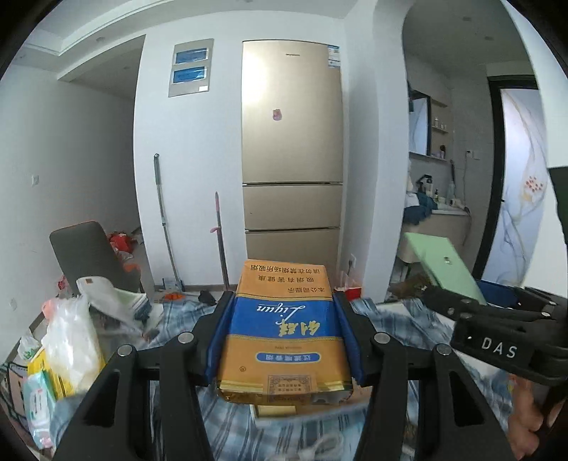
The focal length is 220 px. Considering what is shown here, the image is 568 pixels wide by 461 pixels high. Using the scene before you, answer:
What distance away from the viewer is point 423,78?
131.1 centimetres

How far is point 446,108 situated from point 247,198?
2.118 m

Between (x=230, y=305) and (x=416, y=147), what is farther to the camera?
(x=416, y=147)

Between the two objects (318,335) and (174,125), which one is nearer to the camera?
(318,335)

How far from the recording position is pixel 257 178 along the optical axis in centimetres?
105.8

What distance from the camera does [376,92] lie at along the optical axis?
102.4 cm

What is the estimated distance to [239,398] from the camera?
0.217ft

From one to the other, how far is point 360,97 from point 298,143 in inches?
28.49

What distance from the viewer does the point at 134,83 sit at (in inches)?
75.25

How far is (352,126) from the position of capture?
1428 mm

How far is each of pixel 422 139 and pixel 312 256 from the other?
1570mm

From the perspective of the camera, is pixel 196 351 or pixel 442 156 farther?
pixel 442 156

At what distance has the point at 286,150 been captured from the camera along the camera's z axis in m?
1.021

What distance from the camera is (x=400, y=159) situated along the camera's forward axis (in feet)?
3.826

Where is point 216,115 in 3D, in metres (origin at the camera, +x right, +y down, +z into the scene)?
(-0.488, -0.889, 1.331)

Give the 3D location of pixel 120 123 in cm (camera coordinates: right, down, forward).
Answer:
(-253.4, -180.3, 231.3)

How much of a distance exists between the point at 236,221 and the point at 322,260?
0.745 metres

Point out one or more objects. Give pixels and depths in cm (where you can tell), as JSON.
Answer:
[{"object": "blue plaid cloth", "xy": [227, 422], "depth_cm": 23.9}, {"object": "gold fridge", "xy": [291, 141], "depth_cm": 100.8}, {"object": "grey chair", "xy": [88, 255]}]
